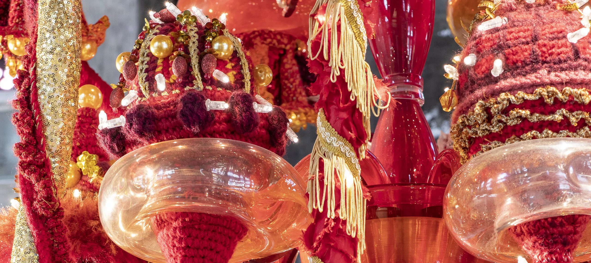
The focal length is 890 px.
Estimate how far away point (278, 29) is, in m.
1.785
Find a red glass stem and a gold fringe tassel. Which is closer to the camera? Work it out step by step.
Red glass stem: pixel (404, 142), depth ~ 159.7 cm
Gold fringe tassel: pixel (345, 175), depth ~ 124.1 cm
Compare the depths: 124.1 < 159.7
Closer to the camera: gold fringe tassel
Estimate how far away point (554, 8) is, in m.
1.300
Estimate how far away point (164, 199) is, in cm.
121.9
